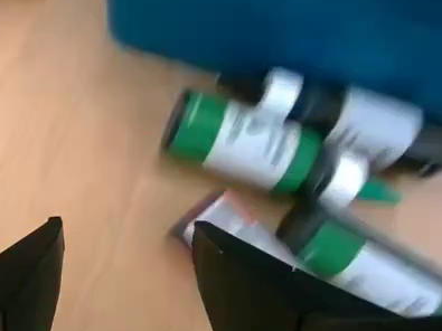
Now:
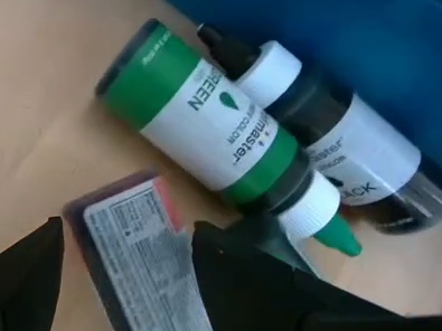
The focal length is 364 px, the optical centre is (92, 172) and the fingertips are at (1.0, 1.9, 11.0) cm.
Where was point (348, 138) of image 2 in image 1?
[356, 119]
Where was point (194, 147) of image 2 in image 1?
[245, 163]
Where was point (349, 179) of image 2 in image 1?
[372, 147]
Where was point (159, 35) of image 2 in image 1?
[194, 100]
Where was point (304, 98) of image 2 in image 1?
[312, 102]
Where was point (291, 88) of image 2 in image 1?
[300, 98]
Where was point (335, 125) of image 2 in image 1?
[342, 114]
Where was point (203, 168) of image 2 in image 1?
[253, 177]
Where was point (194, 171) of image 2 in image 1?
[248, 181]
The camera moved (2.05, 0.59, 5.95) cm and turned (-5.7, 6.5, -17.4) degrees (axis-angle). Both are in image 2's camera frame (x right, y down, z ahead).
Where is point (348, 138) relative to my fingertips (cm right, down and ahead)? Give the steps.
In image 1: (356, 119)
Lens distortion: small
With the camera's turn undone = (356, 119) rotated by (5.7, -6.5, 17.4) degrees = (308, 158)
Parallax in x = 308 - 348 = -40 px
Pixels from centre = 308 - 92 = 216 px
Depth = (focal length × move right - pixels from centre × move ahead) / parallax = (364 × 2.05 - 216 × 5.95) / (-40) = (746.2 - 1285.2) / (-40) = -539 / (-40) = 13.5 cm
Right of the camera = (x - centre x) × depth / focal length = (348 - 92) × 13.5 / 364 = 9.5 cm
Down from the camera = (y - centre y) × depth / focal length = (138 - 172) × 13.5 / 364 = -1.3 cm
Offset = (right, down, depth) - fingertips = (9.5, -1.3, 13.5) - (1.0, 1.9, 11.0) = (8.5, -3.2, 2.5) cm
If I closed now, would that point be between the fingertips? no
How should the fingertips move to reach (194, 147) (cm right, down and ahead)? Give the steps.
In image 1: (245, 163)
Lens distortion: small
With the camera's turn undone = (245, 163) rotated by (5.7, -6.5, 17.4) degrees = (200, 167)
Parallax in y = 167 - 147 = 20 px
Pixels from centre = 167 - 172 = -5 px
Depth = (focal length × move down - pixels from centre × move ahead) / parallax = (364 × 0.59 - (-5) × 5.95) / 20 = (214.76 - (-29.75)) / 20 = 244.51 / 20 = 12.2 cm
Right of the camera = (x - centre x) × depth / focal length = (194 - 92) × 12.2 / 364 = 3.4 cm
Down from the camera = (y - centre y) × depth / focal length = (147 - 172) × 12.2 / 364 = -0.8 cm
Offset = (right, down, depth) - fingertips = (3.4, -0.8, 12.2) - (1.0, 1.9, 11.0) = (2.4, -2.7, 1.2) cm
If I closed now, would that point be between the fingertips? no
